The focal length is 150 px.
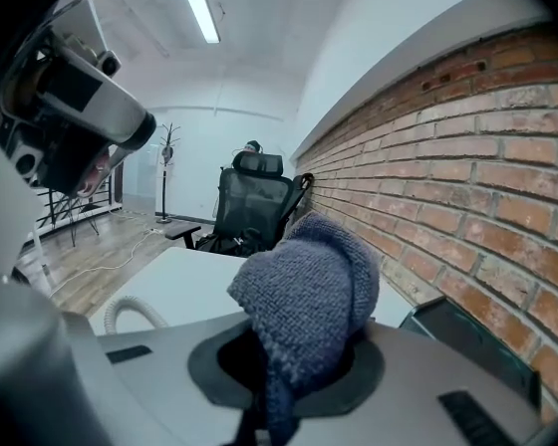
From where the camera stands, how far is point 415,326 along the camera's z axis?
5.08 inches

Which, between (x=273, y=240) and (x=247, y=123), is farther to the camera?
(x=247, y=123)

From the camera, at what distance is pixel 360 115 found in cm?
64.3

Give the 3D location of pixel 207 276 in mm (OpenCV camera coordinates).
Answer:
(-143, 104, 276)

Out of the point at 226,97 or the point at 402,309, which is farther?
the point at 226,97

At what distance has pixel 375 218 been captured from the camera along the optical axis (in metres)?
0.473

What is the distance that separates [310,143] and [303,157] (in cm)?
51.1

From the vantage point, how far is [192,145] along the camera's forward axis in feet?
8.188

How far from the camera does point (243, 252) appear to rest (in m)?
0.920

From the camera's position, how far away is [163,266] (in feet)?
0.883

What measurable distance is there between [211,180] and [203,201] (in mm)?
427

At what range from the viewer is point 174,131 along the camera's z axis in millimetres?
2414

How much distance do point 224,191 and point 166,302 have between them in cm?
92.6

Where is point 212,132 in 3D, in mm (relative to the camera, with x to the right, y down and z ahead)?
(-1230, -1659, 2461)

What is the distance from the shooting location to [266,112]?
94.77 inches

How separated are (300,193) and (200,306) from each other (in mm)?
1127

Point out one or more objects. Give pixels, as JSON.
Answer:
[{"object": "blue cloth", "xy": [312, 276]}]

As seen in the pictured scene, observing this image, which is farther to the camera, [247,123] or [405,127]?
[247,123]
